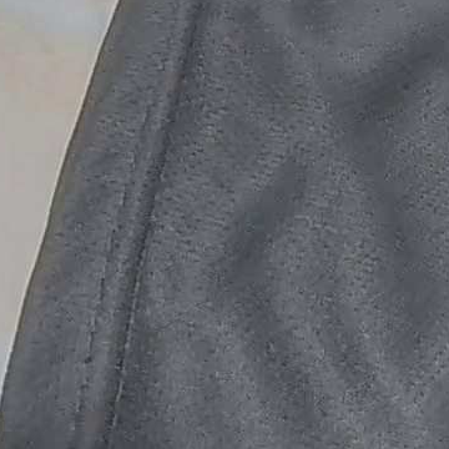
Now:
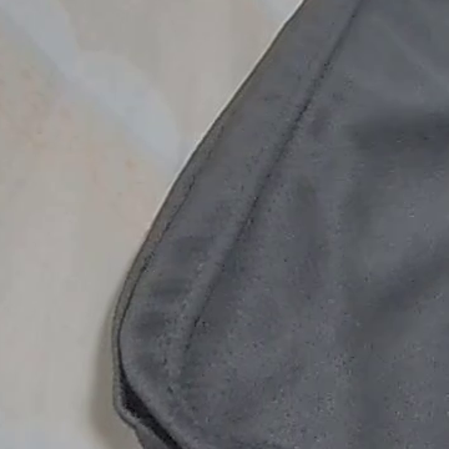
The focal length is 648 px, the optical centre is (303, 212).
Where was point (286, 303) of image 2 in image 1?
[261, 129]
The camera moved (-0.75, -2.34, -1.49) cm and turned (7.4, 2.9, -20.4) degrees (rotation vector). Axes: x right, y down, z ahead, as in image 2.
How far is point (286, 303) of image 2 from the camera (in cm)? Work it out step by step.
Match in image 1: (261, 129)
Lens distortion: small
With the camera's turn undone = (261, 129) rotated by (-7.4, -2.9, 20.4) degrees = (246, 196)
Parallax in y = 196 - 303 = -107 px
Pixels from centre = 196 - 212 = -16 px
Depth = (focal length * move down - pixels from centre * move ahead) / parallax = (648 * (-2.34) - (-16) * (-1.49)) / (-107) = (-1516.32 - 23.84) / (-107) = -1540.16 / (-107) = 14.4 cm
